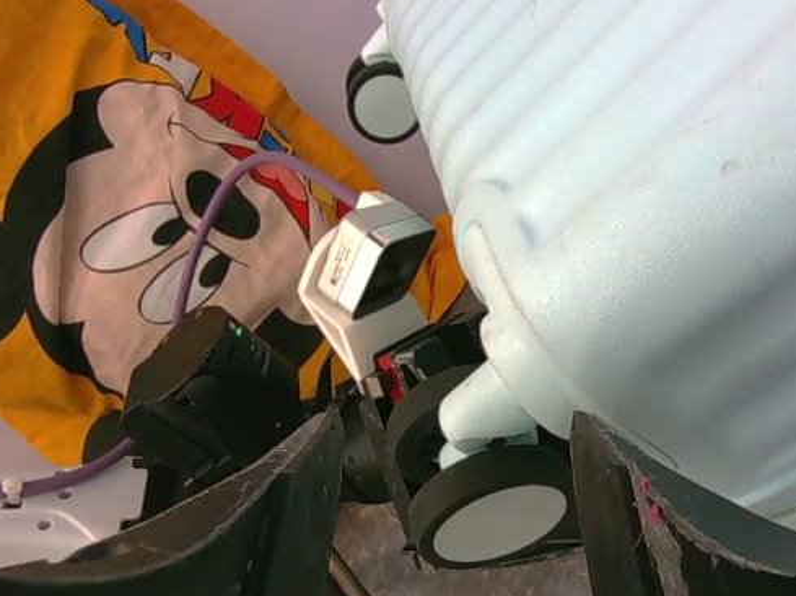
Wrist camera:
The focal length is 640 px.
The fingertips would draw level with the black-and-white corner wheel at column 380, row 109 after a forward move of 0.33 m.
From the hand's current position, the black-and-white corner wheel at column 380, row 109 is to the left.
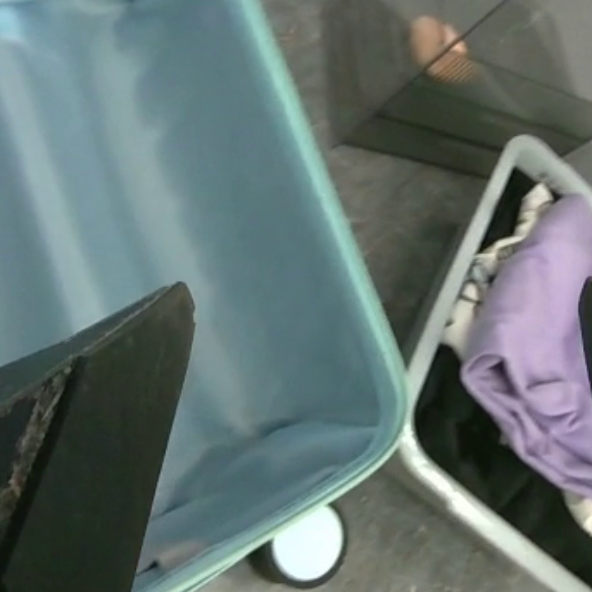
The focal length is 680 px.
The fingertips would draw level with the wheel at column 304, row 556 after a forward move of 0.02 m.
From the hand's current position, the wheel at column 304, row 556 is to the left.
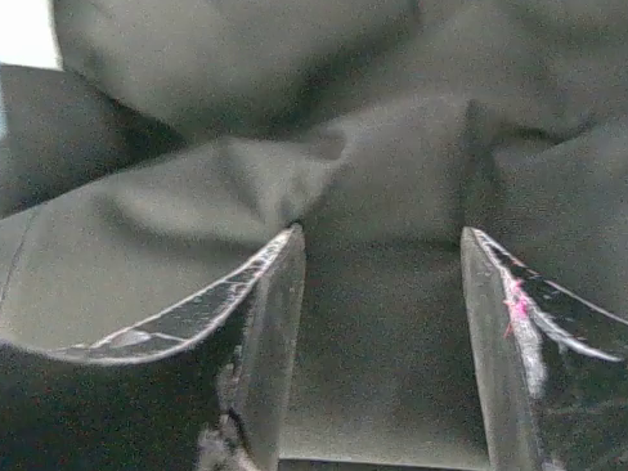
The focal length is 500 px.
The fingertips would draw level with the black cloth at column 397, row 53 after a forward move of 0.07 m.
